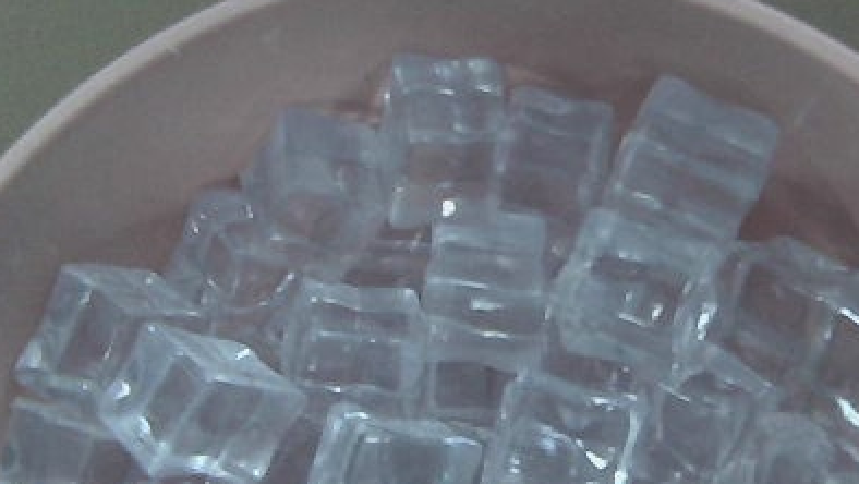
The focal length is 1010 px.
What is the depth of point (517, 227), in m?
0.177
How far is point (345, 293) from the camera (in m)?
0.181
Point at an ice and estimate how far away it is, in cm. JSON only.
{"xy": [195, 406], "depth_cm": 17.9}
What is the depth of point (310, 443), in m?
0.184
